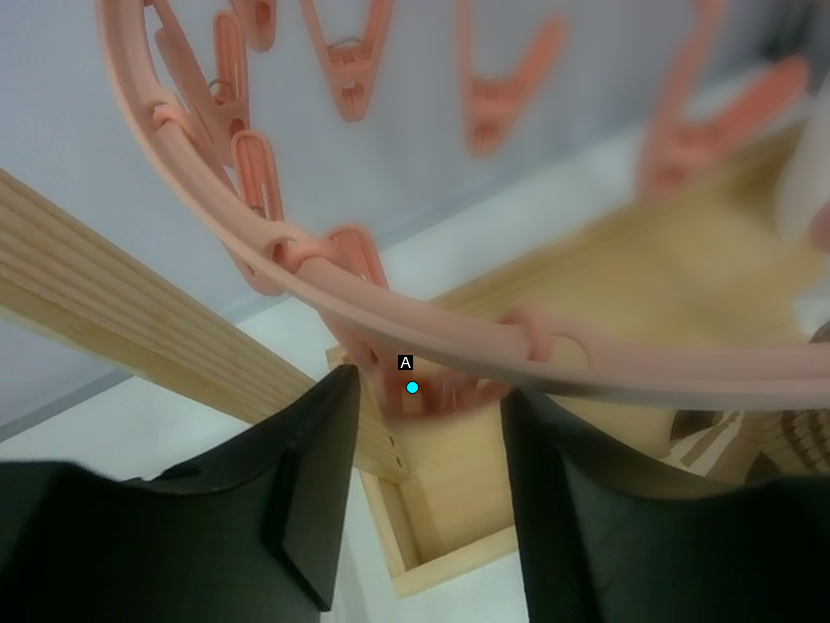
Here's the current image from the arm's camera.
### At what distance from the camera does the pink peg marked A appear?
I'd say 13.4 centimeters.

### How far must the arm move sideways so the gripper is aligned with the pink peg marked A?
Maybe 0.3 centimeters to the left.

